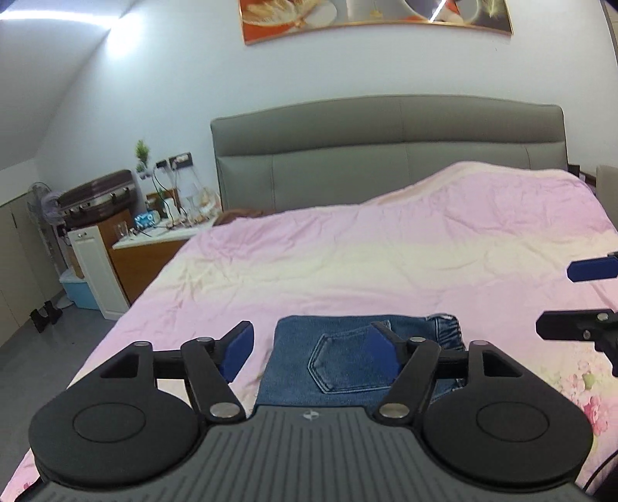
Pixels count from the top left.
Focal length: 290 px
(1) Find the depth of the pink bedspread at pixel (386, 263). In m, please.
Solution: About 0.73 metres.
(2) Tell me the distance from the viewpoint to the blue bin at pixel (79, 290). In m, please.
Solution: About 1.86 metres.
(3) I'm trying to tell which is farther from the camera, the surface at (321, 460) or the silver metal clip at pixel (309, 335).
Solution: This photo doesn't show any silver metal clip.
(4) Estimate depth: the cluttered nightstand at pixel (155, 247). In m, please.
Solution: About 1.37 metres.
